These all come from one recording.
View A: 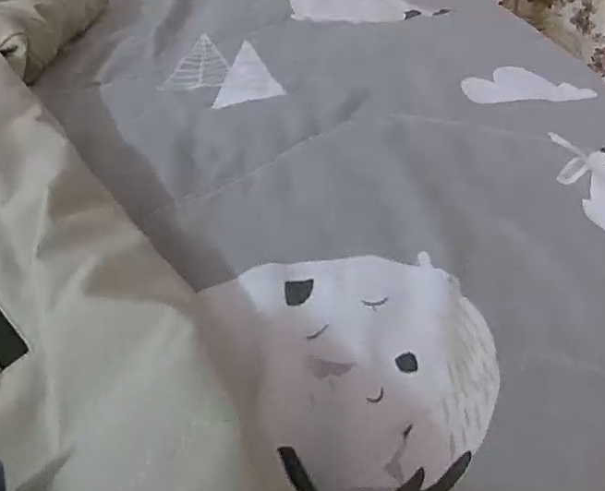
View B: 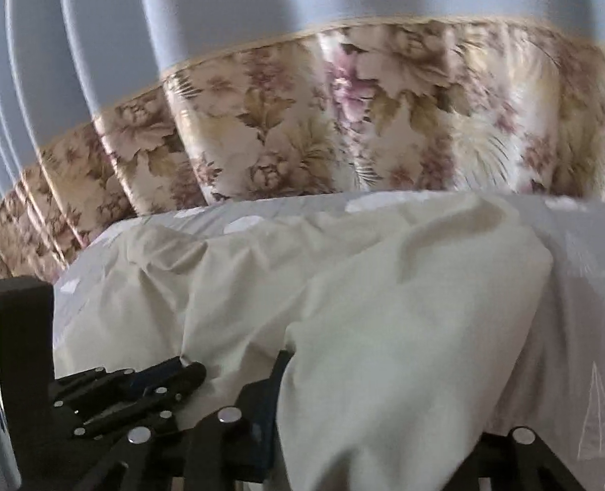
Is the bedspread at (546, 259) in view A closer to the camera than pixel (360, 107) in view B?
yes
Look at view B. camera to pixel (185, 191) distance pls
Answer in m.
0.627m
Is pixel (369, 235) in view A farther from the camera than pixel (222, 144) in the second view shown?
no
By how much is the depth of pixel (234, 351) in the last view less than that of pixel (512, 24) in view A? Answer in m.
0.132m
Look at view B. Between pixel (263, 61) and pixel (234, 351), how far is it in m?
0.443m
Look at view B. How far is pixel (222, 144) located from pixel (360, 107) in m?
0.218m
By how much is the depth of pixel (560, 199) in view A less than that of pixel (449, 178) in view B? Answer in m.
0.272m
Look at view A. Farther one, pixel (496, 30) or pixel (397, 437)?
pixel (496, 30)
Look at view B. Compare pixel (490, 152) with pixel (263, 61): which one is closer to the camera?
pixel (490, 152)
